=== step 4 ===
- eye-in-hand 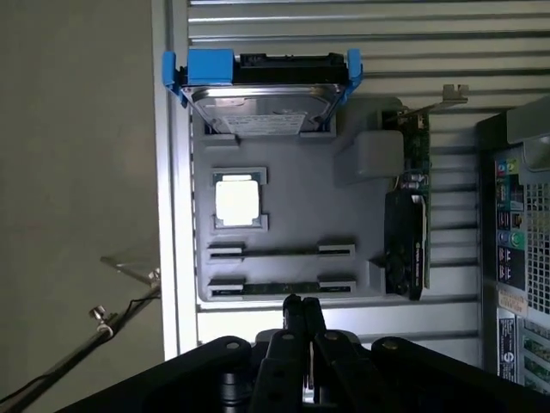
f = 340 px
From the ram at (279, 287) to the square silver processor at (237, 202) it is 9.5 centimetres.
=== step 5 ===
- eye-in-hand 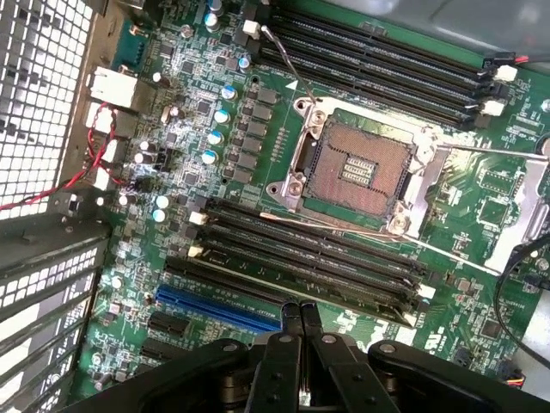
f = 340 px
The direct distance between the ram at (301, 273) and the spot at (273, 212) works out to 4.5 centimetres.
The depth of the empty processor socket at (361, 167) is 21.4 centimetres.
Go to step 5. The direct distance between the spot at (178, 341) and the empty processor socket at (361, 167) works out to 17.0 centimetres.
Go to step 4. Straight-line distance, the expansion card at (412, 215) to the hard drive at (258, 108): 15.2 centimetres.
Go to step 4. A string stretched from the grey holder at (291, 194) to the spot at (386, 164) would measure 14.5 centimetres.
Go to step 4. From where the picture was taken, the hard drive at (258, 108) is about 23.0 centimetres away.
